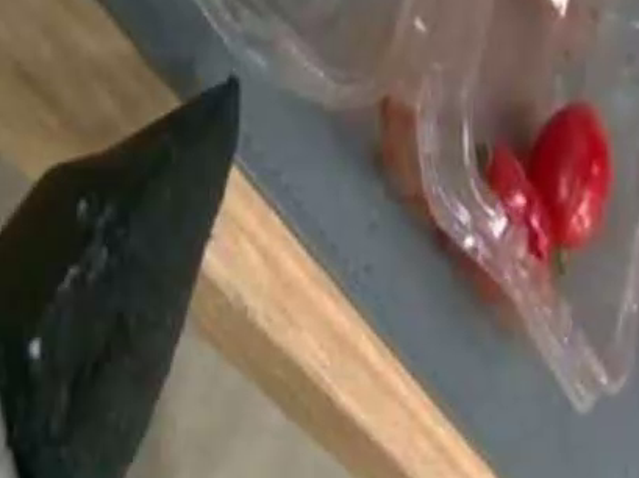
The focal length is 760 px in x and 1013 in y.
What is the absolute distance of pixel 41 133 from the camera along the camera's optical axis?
126 millimetres

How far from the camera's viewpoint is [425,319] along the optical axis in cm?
18.0

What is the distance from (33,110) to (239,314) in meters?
0.04

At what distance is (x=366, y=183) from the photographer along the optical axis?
16.4cm

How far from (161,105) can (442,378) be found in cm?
8.9

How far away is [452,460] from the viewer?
0.19m

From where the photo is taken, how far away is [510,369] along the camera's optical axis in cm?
20.7

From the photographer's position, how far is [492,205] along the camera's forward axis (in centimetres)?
15.2

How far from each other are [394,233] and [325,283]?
0.02m

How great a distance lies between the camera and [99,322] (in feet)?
0.31

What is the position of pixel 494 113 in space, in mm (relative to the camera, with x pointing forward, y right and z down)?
(186, 44, -24)

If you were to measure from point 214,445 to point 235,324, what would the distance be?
2.782 ft

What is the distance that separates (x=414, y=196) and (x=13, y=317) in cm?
10.7

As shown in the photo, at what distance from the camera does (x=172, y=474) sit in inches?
36.56

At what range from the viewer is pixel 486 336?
0.20 meters

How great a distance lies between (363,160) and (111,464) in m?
0.08

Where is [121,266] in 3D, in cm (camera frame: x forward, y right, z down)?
(9.7, -2.3, 0.2)

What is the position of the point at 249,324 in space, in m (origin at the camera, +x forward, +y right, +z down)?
(0.147, -0.012, 0.011)
